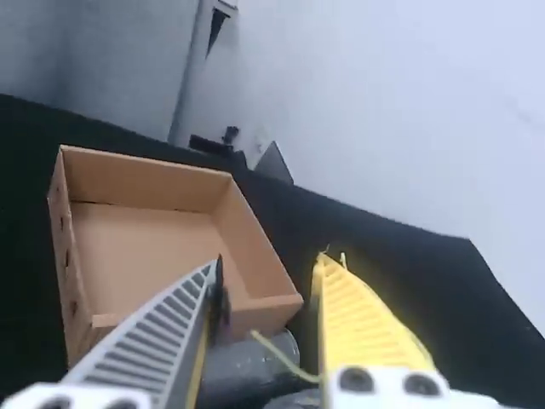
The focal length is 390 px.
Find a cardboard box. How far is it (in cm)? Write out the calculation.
Location: (137, 221)
Edge pixels: (55, 257), (259, 225)
Size in pixels = √((259 - 55)² + (257 - 225)²) = 206 px
Actual size ≈ 17.4 cm
Distance from the camera = focal length · actual size / size in pixels = 390 · 17.4 / 206 = 32.9 cm
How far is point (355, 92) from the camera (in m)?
1.102
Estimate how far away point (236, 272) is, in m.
0.374
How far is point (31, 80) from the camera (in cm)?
49.2
